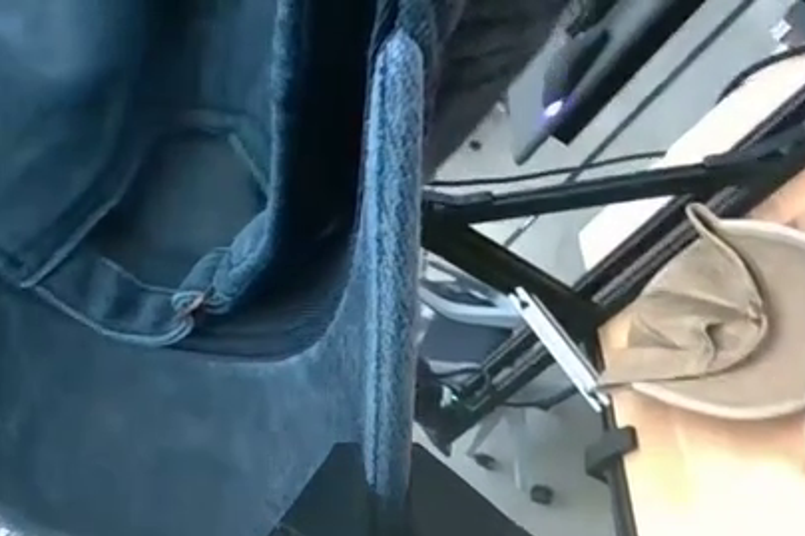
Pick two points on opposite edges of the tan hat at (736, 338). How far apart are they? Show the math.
True span ≈ 15.5 cm
Edges: (715, 415), (768, 225)
Span in pixels = √((768 - 715)² + (415 - 225)²) = 197 px
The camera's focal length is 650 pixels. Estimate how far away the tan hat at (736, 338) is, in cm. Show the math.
Depth = focal length · true span / span in pixels = 650 · 15.5 / 197 = 51.1 cm
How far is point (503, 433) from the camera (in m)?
2.357
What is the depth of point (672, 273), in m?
0.613
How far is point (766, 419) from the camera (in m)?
0.487
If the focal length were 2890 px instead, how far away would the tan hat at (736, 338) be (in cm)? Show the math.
Depth = focal length · true span / span in pixels = 2890 · 15.5 / 197 = 227.4 cm
